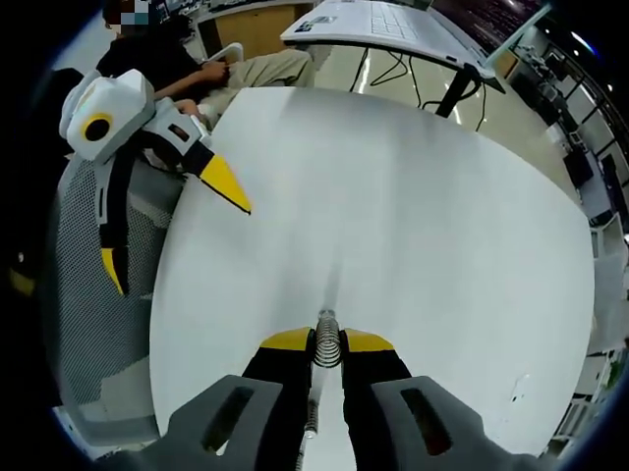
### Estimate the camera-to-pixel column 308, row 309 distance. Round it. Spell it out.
Twenty centimetres.

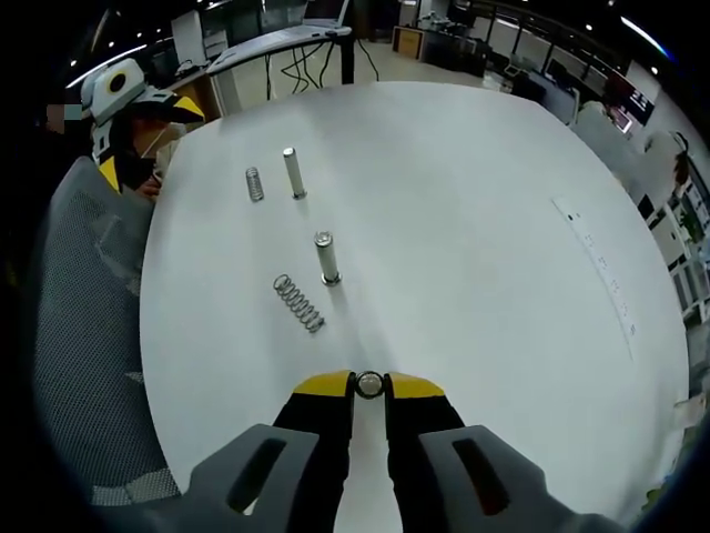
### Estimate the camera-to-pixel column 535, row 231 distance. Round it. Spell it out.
Twenty-three centimetres.

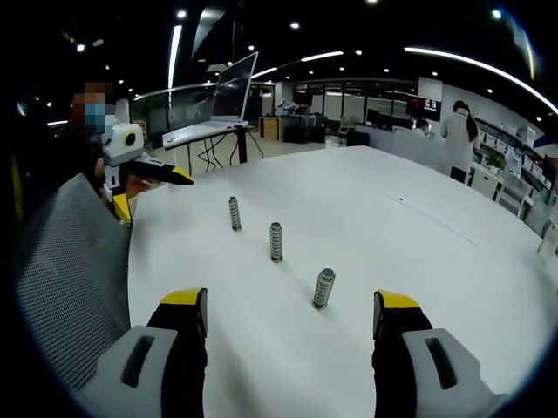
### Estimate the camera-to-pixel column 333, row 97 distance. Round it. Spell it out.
Five hundred nineteen centimetres.

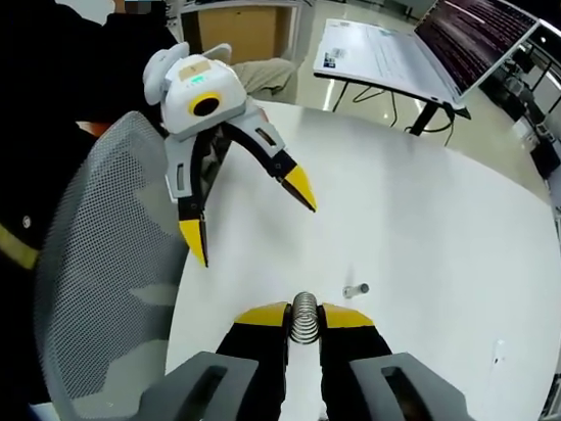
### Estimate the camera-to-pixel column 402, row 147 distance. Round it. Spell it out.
Thirty-eight centimetres.

